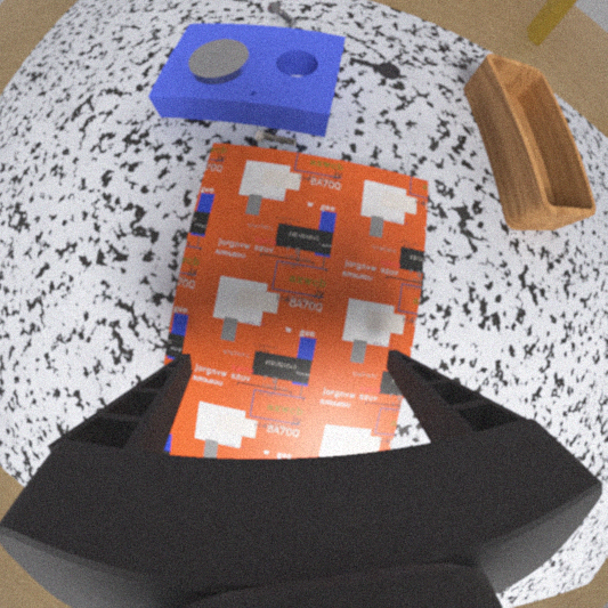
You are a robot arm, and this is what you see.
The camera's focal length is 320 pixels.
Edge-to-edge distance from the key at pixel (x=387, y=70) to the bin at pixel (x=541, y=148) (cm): 6.7
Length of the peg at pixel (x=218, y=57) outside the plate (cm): 0.8
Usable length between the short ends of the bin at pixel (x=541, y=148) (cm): 14.2
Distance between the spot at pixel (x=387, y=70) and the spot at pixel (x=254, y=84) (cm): 12.8
